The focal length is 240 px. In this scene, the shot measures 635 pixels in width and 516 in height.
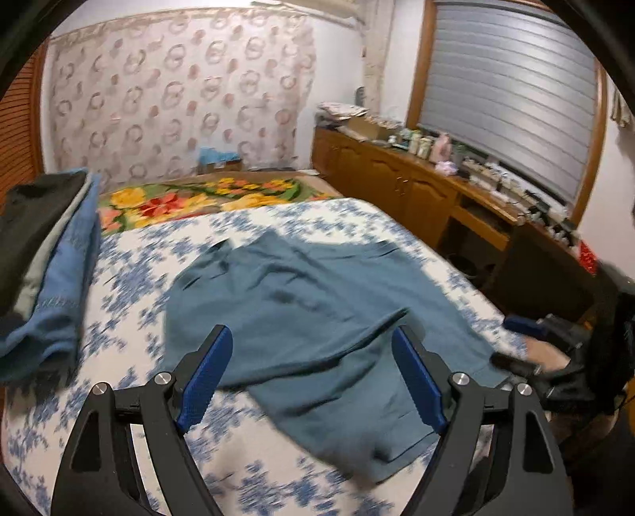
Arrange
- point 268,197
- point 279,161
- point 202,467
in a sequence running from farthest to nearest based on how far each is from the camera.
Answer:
point 279,161, point 268,197, point 202,467

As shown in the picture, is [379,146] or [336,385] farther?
[379,146]

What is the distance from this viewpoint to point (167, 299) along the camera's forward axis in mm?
248

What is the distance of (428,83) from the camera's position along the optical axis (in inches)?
55.28

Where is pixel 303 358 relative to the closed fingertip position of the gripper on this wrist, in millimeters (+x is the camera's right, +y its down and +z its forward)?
(-7, 45, 78)

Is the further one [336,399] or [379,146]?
[379,146]

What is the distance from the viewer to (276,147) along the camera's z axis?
2.013 metres

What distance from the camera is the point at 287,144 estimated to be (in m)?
2.039

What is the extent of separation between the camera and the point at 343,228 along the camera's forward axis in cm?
43.1

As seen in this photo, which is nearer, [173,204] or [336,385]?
[336,385]

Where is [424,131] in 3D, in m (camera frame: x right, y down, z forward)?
(0.932, -1.126, 1.642)

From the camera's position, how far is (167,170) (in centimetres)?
166.7

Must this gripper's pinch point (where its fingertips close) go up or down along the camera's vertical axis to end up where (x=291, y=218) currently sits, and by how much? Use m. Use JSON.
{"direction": "up", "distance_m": 0.123}

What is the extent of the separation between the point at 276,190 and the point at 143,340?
3.698 ft

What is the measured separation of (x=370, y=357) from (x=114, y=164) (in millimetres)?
2193

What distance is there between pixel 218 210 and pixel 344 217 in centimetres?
70.1

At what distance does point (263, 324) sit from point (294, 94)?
2195 mm

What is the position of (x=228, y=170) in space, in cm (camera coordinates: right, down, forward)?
(-63.9, -76.1, 172.3)

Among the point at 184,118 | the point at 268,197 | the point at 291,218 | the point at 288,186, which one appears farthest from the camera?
the point at 184,118

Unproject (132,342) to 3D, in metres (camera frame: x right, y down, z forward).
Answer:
(-0.183, 0.076, 0.195)

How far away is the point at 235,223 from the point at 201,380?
349mm

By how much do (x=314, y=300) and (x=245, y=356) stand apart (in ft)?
0.316

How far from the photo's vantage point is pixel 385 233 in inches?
17.40

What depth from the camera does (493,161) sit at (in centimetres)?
124.9

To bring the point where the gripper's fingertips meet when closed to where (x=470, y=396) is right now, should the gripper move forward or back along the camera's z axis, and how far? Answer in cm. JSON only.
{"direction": "back", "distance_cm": 7.6}

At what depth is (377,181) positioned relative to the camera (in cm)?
163.9

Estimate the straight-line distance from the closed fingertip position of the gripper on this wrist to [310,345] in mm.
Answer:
97
